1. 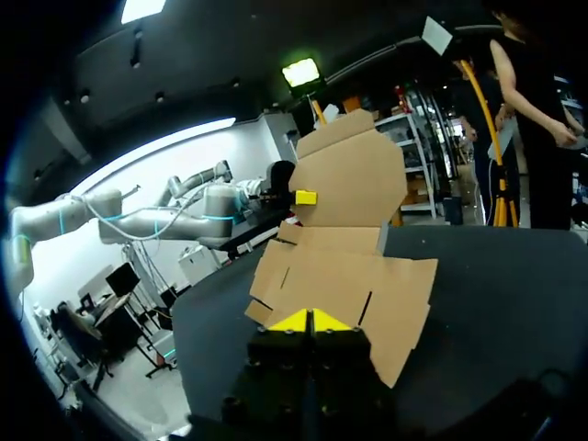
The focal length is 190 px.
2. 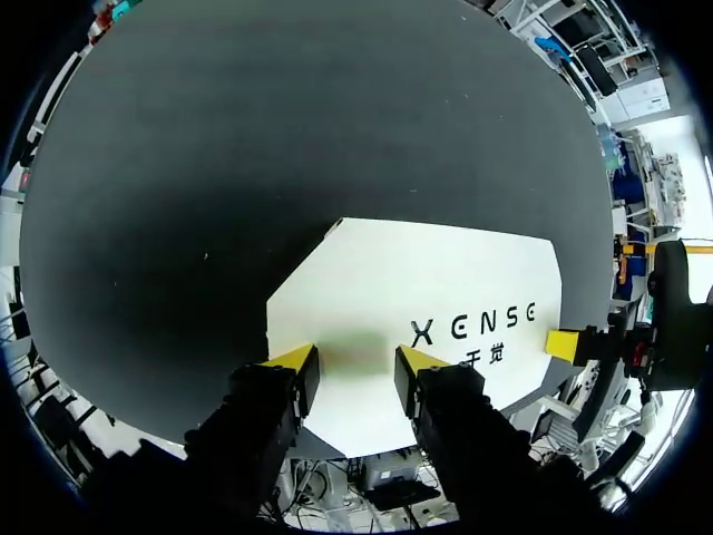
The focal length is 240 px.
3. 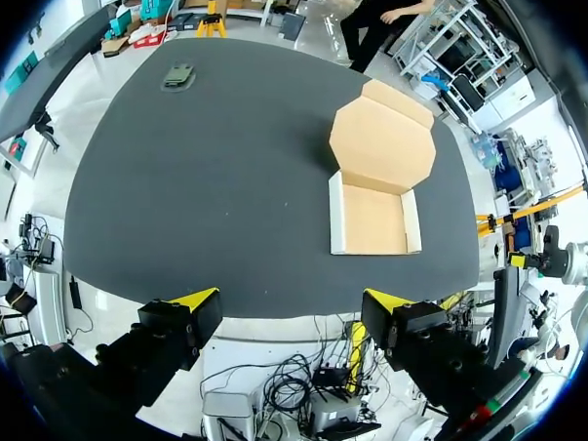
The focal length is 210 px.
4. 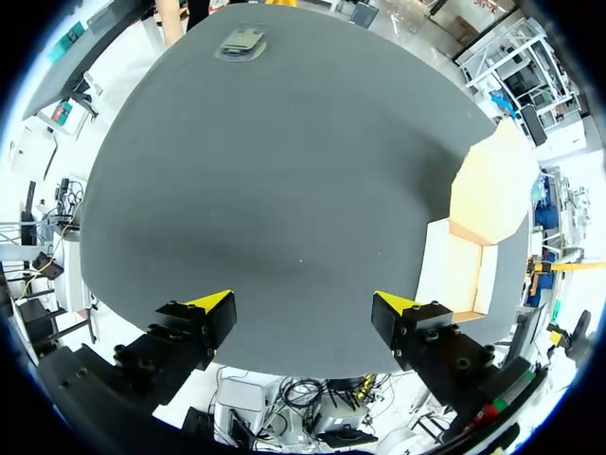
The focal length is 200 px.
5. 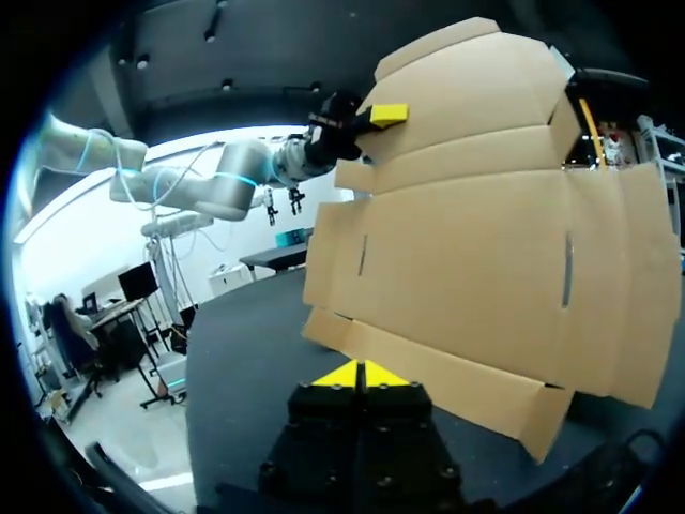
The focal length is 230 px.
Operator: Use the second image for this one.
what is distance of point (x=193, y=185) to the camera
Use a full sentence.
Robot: Measured from the camera, point (x=193, y=185) is 13.0 cm away.
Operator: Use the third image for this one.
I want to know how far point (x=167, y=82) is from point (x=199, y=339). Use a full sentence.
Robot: The straight-line distance between point (x=167, y=82) and point (x=199, y=339) is 49.9 cm.
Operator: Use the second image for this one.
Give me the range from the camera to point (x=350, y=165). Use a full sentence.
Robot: The depth at point (x=350, y=165) is 15.6 cm.
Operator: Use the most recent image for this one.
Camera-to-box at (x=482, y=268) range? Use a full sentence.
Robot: The distance between the lens and the box at (x=482, y=268) is 14.8 cm.
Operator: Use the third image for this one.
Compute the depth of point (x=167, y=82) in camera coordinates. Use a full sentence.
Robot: The range from the camera to point (x=167, y=82) is 31.9 cm.
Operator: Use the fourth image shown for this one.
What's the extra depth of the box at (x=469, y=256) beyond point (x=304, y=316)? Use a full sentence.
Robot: From the viewpoint, the box at (x=469, y=256) is farther than point (x=304, y=316) by approximately 5.9 cm.
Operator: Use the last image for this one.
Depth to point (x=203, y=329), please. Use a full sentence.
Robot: Measured from the camera, point (x=203, y=329) is 34.4 cm away.
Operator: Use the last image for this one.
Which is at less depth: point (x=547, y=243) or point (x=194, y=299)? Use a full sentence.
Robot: From the camera's viewpoint, the closer of point (x=547, y=243) and point (x=194, y=299) is point (x=547, y=243).
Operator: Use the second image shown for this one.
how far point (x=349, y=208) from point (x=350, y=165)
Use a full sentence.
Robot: Measured point to point, point (x=349, y=208) and point (x=350, y=165) are 3.1 cm apart.
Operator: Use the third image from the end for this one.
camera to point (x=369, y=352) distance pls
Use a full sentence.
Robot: Measured from the camera, point (x=369, y=352) is 109.5 cm away.
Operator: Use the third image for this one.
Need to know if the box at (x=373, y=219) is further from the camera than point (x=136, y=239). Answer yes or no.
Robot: yes
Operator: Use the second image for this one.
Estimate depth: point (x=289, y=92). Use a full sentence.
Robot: From the look of it, point (x=289, y=92) is 14.3 cm from the camera.
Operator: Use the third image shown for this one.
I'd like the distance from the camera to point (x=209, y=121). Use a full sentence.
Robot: The estimated depth of point (x=209, y=121) from the camera is 34.0 cm.
